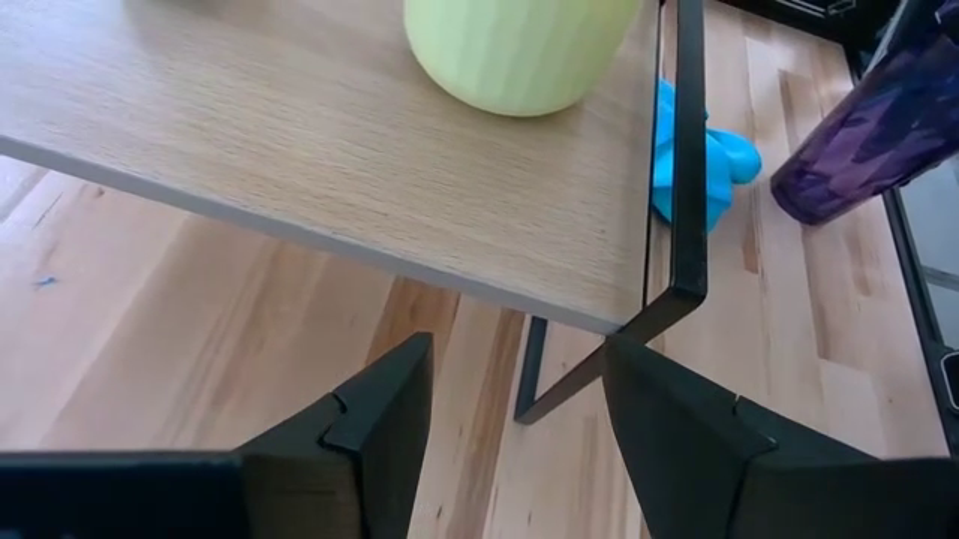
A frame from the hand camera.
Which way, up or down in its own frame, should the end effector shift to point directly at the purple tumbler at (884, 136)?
Up.
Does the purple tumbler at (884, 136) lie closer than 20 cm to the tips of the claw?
No.
